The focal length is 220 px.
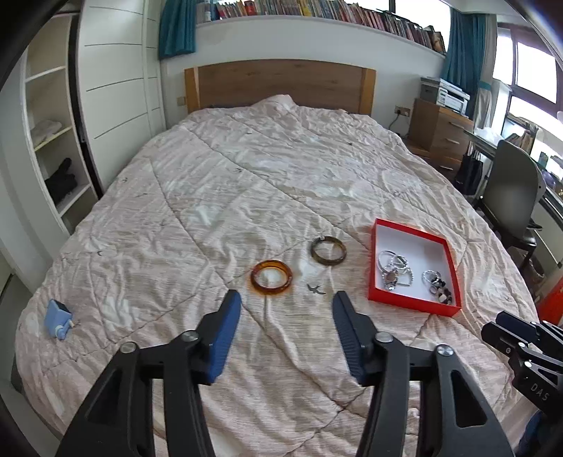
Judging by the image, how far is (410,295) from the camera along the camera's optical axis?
0.370m

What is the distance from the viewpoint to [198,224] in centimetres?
50.1

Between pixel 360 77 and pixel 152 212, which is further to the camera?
pixel 360 77

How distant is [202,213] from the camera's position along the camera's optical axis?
529 millimetres

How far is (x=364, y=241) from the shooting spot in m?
0.466

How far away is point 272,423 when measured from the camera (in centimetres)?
21.9

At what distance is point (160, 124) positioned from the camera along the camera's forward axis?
1457mm

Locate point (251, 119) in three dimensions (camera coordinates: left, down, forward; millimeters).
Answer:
(212, -719, 1148)

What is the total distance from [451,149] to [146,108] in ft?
8.294

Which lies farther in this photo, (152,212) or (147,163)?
(147,163)

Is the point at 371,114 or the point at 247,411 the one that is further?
the point at 371,114

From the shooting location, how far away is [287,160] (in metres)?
0.784

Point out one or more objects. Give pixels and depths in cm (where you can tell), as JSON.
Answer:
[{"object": "amber bangle", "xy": [271, 278]}, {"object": "wooden headboard", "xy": [279, 84], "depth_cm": 138.6}, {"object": "dark olive bangle", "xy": [328, 249]}, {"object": "beaded bracelet", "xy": [438, 287]}, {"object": "grey chair", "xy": [512, 196]}, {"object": "shallow red box", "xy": [411, 306], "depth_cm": 33.5}]

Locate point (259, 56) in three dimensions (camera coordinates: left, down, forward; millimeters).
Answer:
(216, -1447, 1252)

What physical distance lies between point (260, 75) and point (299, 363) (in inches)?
71.55

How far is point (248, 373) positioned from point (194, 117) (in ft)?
5.082

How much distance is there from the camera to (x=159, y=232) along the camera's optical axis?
0.479 metres

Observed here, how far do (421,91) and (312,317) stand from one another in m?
2.150
